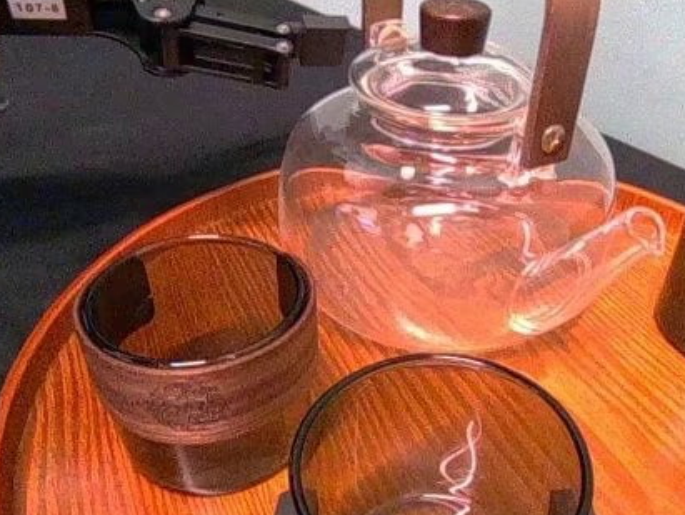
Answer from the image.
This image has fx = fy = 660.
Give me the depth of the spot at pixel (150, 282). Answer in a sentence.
The camera sees the spot at pixel (150, 282) at a depth of 23.0 cm.

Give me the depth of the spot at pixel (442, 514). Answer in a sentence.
The camera sees the spot at pixel (442, 514) at a depth of 18.4 cm.

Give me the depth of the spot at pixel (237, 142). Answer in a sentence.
The camera sees the spot at pixel (237, 142) at a depth of 44.3 cm.

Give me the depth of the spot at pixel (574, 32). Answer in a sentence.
The camera sees the spot at pixel (574, 32) at a depth of 19.4 cm.

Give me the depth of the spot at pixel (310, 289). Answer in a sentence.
The camera sees the spot at pixel (310, 289) at a depth of 20.5 cm.

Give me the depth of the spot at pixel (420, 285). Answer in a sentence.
The camera sees the spot at pixel (420, 285) at a depth of 23.5 cm.

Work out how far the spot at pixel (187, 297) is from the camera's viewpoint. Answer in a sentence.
The spot at pixel (187, 297) has a depth from the camera of 23.9 cm.

